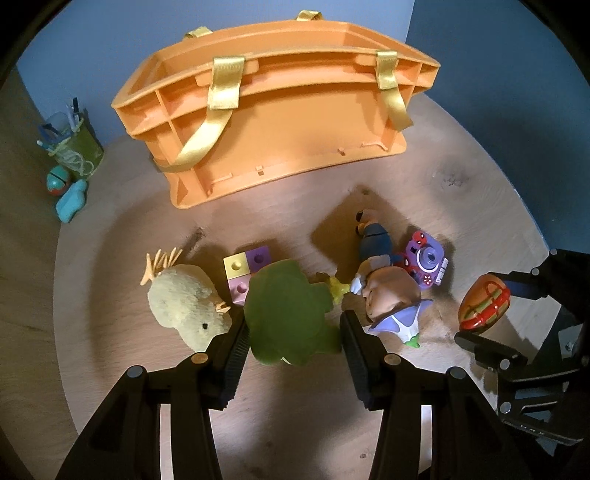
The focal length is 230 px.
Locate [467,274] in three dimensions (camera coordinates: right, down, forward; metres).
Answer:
(0.196, 0.026, 0.189)

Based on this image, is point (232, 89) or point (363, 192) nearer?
point (232, 89)

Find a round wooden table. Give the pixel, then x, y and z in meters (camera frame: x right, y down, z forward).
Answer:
[461, 192], at (0.234, -0.080, 0.232)

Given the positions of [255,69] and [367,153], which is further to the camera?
[367,153]

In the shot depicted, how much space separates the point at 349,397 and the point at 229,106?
246mm

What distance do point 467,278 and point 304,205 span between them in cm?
20.1

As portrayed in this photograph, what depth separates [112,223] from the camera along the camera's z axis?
237mm

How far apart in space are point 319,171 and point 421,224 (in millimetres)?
131

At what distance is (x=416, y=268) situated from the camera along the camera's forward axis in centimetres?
17.7

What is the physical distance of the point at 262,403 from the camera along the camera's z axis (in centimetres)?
15.9

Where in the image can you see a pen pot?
(75,145)

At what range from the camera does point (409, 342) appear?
0.143 metres

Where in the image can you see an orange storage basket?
(287, 122)

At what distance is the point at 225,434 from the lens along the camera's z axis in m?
0.148

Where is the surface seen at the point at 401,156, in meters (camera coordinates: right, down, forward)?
(0.151, -0.129, 0.257)

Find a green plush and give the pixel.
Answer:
[289, 318]

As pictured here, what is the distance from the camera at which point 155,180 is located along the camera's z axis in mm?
260

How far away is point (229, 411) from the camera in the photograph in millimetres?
159

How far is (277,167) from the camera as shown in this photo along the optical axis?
0.245 m

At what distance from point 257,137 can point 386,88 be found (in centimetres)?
13.4

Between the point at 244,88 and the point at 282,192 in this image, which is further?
the point at 282,192
